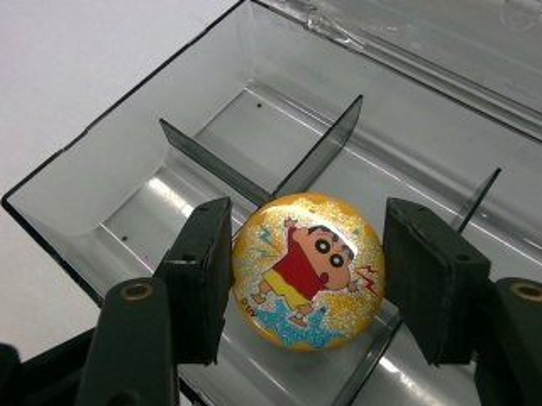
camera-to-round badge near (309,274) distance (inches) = 3
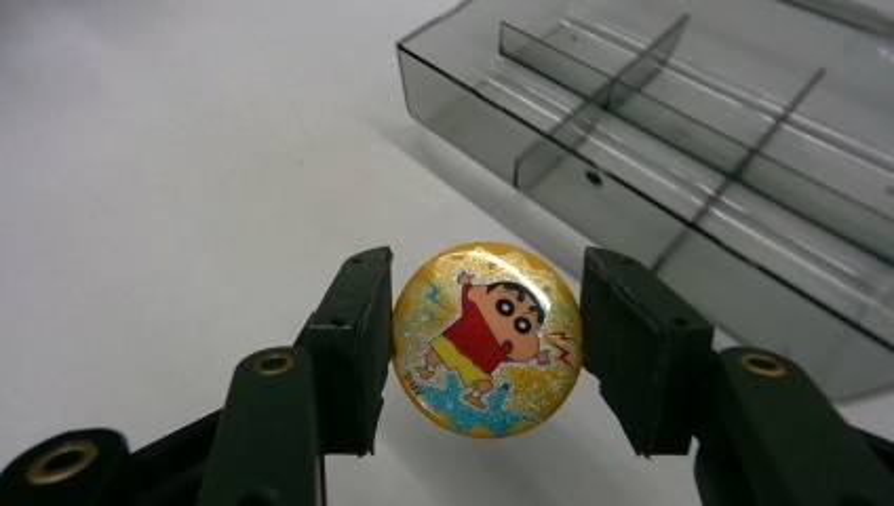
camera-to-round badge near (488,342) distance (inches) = 3
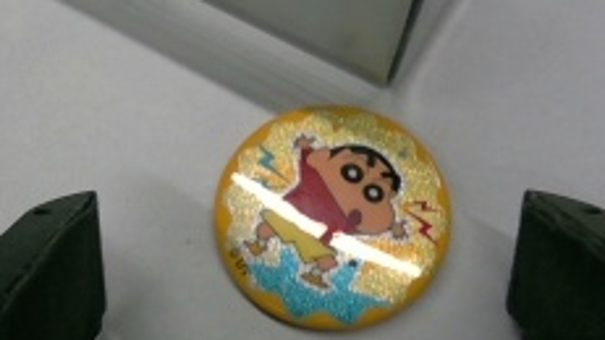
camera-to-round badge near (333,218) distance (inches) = 4
